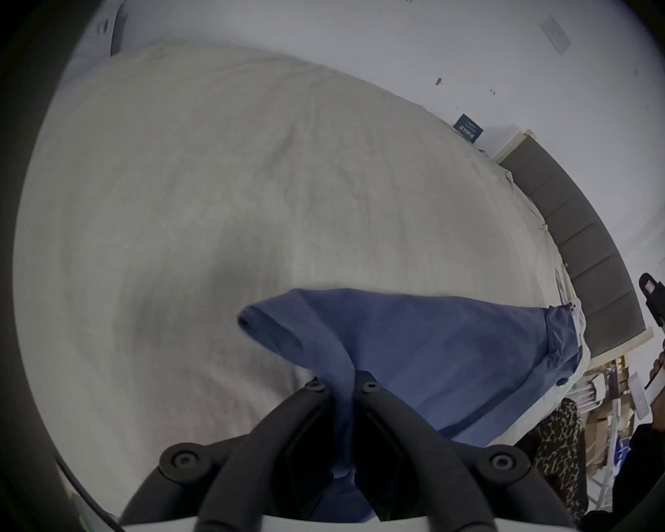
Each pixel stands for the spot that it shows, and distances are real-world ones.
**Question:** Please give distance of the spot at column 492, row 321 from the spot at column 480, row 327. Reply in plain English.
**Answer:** It comes to 2.7cm.

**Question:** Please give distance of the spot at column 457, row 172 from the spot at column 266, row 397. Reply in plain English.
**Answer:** It comes to 55.6cm.

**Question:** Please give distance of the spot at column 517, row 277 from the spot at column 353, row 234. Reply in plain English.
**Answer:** It comes to 36.9cm.

